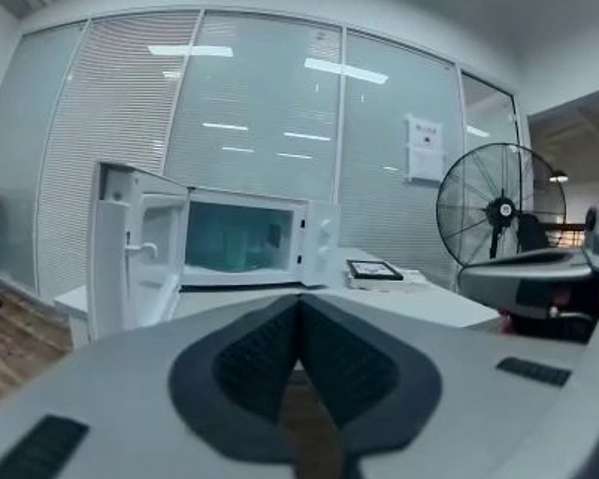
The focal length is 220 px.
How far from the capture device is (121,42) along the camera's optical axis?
3.053 ft

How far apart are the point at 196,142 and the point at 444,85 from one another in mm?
1876

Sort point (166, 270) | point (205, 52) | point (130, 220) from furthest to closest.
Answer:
point (205, 52)
point (166, 270)
point (130, 220)

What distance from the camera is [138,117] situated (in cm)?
106.8

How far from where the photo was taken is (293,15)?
1052mm

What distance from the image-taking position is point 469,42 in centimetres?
127.9

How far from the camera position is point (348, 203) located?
52.55 inches

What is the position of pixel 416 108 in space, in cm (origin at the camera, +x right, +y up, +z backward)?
(84.2, 89.1, -130.6)

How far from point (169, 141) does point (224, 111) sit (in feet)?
1.247

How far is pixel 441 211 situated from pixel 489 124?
124.4 centimetres

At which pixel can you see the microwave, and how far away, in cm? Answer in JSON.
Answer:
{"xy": [241, 240], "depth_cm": 59.4}

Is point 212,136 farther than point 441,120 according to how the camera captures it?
No

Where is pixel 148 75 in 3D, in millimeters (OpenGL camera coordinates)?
(-990, 1007, -1023)

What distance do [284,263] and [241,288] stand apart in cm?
13.6

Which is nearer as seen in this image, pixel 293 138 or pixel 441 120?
pixel 293 138

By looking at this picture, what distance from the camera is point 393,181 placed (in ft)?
4.455

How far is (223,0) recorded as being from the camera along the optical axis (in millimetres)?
968

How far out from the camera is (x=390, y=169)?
134.3 cm
